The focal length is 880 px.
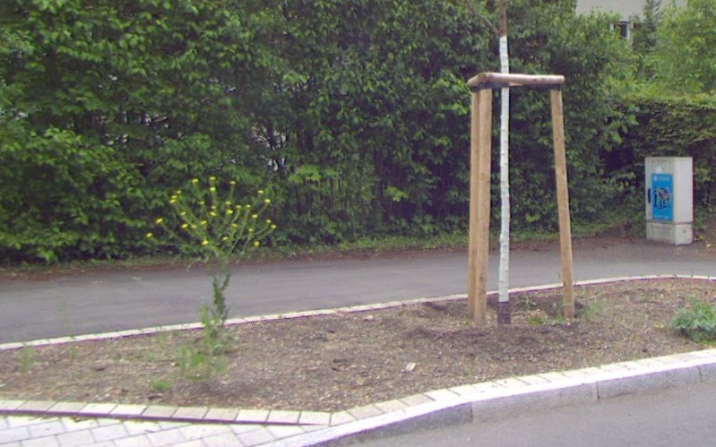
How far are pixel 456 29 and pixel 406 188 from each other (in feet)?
6.88

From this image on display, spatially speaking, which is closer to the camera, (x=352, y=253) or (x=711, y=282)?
(x=711, y=282)

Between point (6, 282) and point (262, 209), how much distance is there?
11.4 feet

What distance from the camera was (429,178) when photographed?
11.9 meters

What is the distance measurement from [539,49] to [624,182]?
265cm

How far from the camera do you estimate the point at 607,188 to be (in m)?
13.7

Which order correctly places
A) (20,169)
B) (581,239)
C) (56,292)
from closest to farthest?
(56,292)
(20,169)
(581,239)

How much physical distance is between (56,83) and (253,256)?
8.99ft

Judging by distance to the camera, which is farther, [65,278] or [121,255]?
[121,255]

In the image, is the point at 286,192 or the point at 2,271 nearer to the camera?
the point at 2,271

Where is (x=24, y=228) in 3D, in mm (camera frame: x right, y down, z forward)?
(-3367, 32, 9238)

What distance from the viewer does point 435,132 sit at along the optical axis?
11156 mm

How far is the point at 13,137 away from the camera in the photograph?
890 centimetres

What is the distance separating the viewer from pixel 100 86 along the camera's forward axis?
9.29 meters

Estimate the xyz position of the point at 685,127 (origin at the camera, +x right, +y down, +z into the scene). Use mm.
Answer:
(4634, -1290, 12126)

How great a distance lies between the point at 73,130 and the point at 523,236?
5861 mm

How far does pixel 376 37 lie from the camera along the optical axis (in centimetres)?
1050

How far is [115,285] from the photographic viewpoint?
8.15m

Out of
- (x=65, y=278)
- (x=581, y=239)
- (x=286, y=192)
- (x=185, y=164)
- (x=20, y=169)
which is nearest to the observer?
(x=65, y=278)

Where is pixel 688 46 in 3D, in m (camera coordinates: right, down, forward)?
(5.16, -2.65, 13.29)

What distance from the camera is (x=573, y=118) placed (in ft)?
41.0

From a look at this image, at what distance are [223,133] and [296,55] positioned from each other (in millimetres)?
1292

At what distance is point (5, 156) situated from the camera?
884cm
